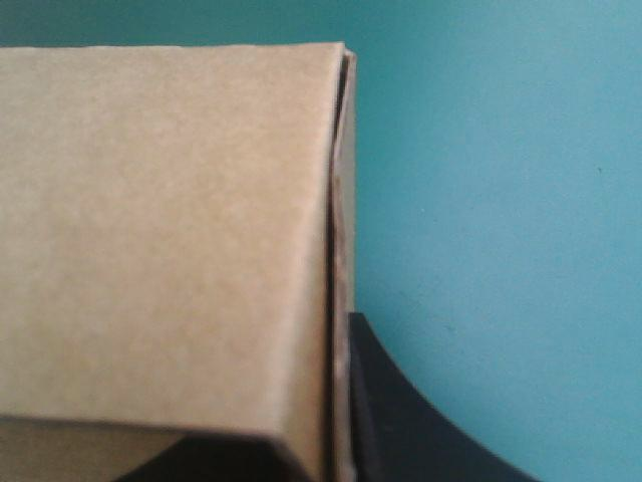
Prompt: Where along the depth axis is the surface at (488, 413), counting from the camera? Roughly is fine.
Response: ~25 cm

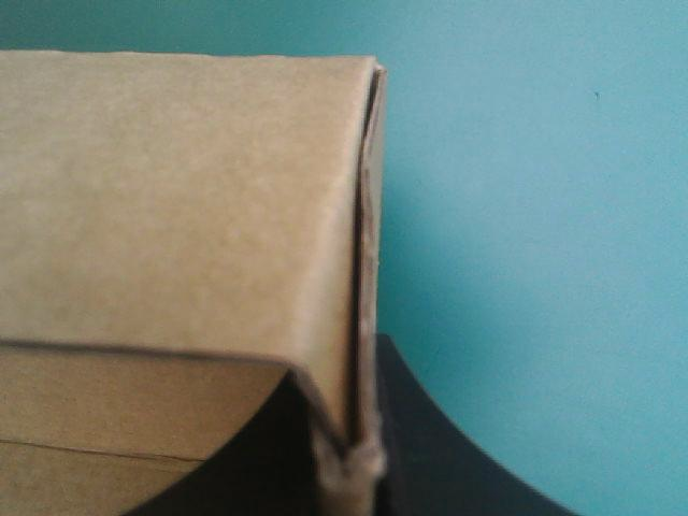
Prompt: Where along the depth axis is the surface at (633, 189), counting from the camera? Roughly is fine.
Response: ~21 cm

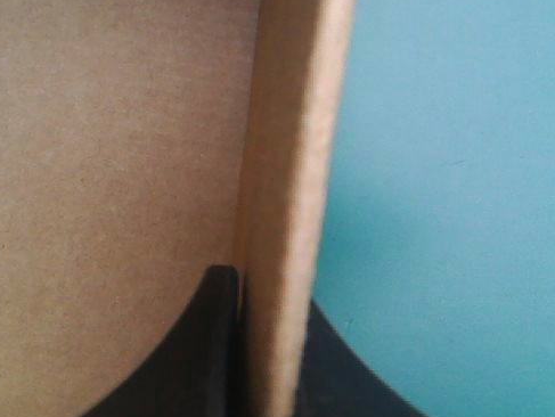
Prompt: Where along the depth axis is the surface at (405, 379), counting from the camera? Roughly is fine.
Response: ~19 cm

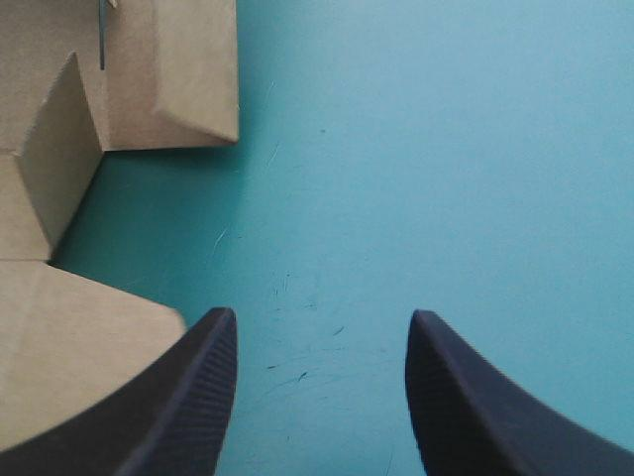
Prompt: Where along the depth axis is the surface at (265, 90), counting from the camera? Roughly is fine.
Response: ~40 cm

